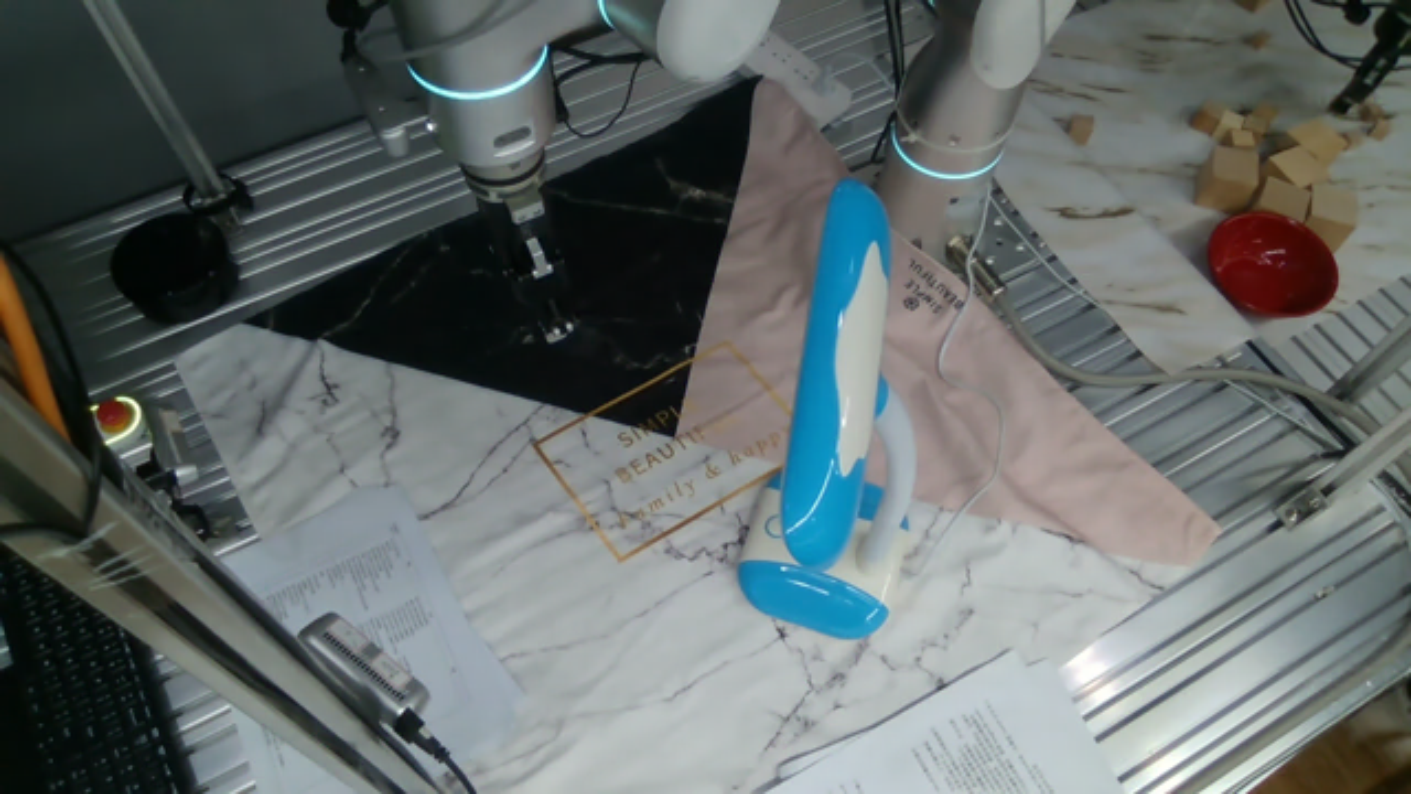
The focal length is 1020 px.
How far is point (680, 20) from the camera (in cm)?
63.5
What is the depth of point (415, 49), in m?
0.681
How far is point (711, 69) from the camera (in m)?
0.676
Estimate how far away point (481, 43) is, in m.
0.668
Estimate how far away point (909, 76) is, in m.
1.058
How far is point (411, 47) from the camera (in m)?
0.683
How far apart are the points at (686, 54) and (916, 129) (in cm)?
48.8
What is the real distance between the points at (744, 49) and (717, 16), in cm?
4.7
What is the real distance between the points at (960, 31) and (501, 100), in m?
0.466
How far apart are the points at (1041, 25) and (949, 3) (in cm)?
8.8
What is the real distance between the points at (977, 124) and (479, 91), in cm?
55.3
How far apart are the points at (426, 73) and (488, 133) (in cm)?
6.1
